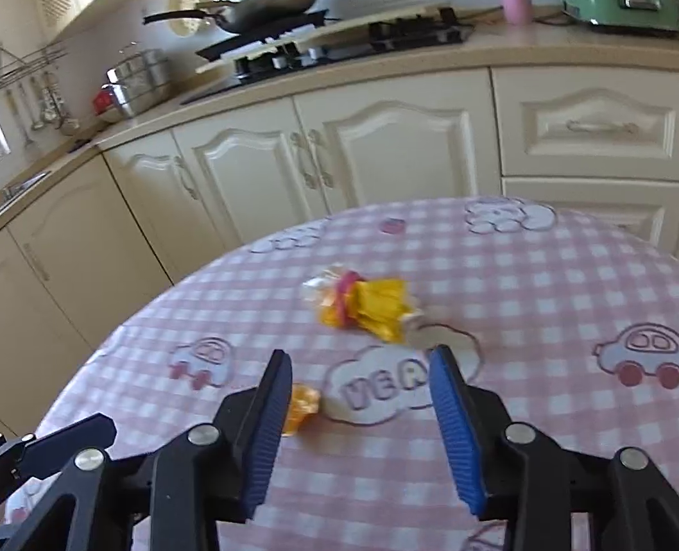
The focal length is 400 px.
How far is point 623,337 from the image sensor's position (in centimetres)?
18.7

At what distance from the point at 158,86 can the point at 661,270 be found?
64.88 inches

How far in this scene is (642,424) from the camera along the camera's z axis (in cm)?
14.5

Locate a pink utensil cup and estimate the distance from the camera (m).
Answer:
(516,2), 0.752 m

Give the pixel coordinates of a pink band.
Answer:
(343, 292)

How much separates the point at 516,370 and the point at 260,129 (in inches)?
31.49

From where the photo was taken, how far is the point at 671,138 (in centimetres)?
49.1

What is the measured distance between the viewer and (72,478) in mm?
60

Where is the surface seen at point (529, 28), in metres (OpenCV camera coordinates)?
(0.419, -0.551, 0.683)

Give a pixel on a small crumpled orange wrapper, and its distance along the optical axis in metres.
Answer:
(301, 403), 0.219 metres

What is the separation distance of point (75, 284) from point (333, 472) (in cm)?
124.6

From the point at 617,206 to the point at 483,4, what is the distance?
72.7 cm

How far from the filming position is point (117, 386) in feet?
0.909

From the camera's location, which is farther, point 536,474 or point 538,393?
point 538,393

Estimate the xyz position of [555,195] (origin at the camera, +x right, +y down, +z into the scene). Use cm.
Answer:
(41.9, -15.3, 67.8)

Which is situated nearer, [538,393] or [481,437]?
[481,437]

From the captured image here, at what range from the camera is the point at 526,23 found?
75.6 centimetres

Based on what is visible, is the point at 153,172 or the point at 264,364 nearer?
the point at 264,364

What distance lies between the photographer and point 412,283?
0.280 m

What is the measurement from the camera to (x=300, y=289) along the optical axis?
0.311m

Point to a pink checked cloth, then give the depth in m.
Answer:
[579, 279], 0.230 m
